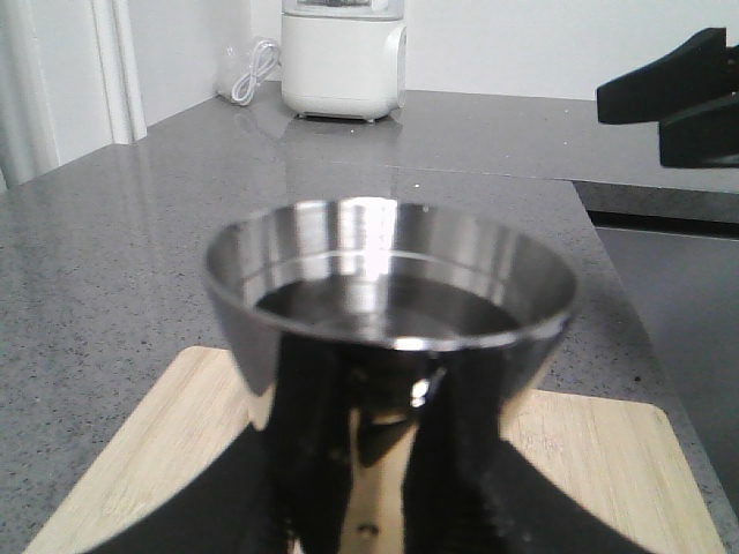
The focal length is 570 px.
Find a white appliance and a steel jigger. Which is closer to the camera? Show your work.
White appliance: at (343, 58), depth ~ 89.1 cm
Steel jigger: at (390, 294), depth ~ 12.8 cm
Comparison: 12.8 < 89.1
Closer: steel jigger
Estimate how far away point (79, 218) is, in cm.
54.5
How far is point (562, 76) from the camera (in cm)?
120.1
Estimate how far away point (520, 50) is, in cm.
118.3
